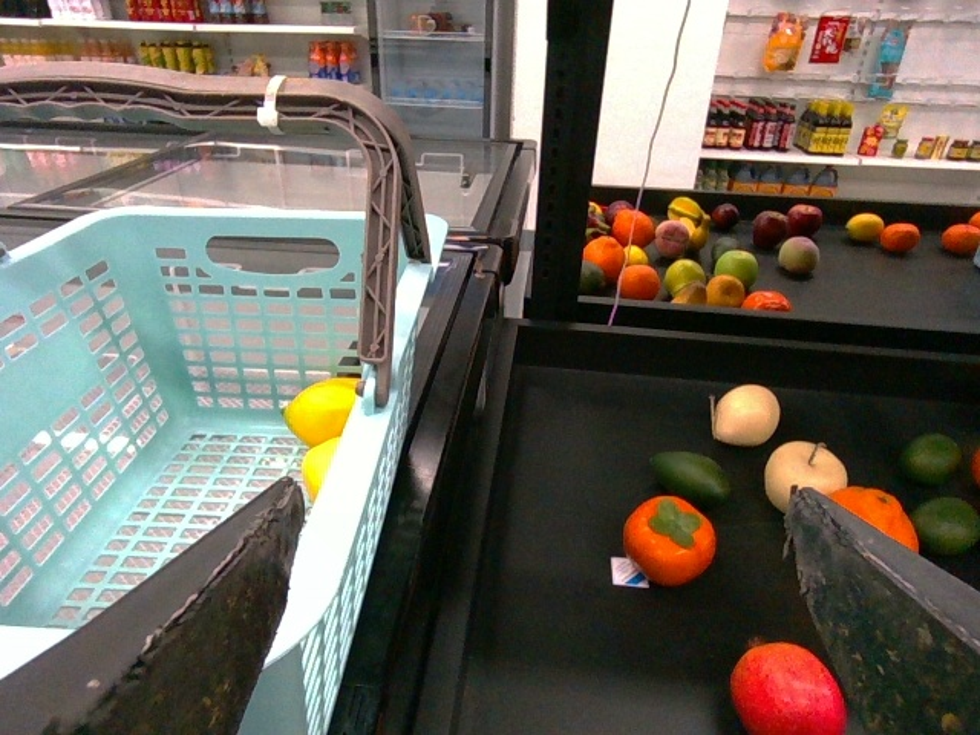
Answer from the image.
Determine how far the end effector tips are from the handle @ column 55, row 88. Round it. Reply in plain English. Something like 28 centimetres.
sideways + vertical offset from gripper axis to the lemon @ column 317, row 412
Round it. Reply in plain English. It's 14 centimetres left and 19 centimetres down in the gripper's frame.
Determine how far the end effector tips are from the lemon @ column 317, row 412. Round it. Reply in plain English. Something like 39 centimetres.
